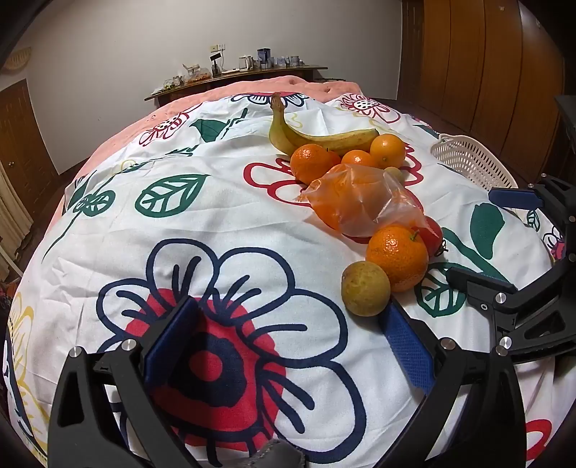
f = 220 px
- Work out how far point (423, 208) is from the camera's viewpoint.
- Point (423, 208) sits about 16.3cm away.
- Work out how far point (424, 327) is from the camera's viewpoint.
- Point (424, 327) sits about 7.4cm away.
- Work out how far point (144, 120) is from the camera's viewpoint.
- Point (144, 120) sits about 96.2cm away.
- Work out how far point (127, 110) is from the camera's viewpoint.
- Point (127, 110) sits about 199.0cm away.
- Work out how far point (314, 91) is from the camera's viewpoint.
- Point (314, 91) sits about 68.3cm away.
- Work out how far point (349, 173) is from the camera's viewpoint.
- Point (349, 173) sits about 12.9cm away.
